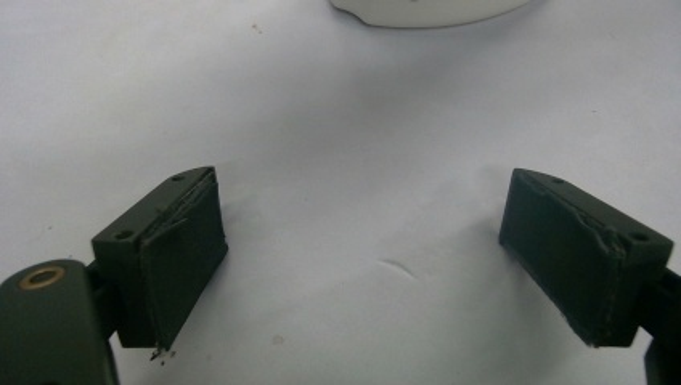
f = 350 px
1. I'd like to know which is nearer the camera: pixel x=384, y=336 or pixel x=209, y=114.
Pixel x=384, y=336.
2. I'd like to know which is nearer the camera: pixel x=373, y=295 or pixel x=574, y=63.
Pixel x=373, y=295.
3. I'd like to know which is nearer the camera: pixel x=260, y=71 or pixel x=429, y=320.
Pixel x=429, y=320.
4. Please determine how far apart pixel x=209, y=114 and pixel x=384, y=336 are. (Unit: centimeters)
About 9.1 cm.
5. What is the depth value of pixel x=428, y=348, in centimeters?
About 9.1 cm.
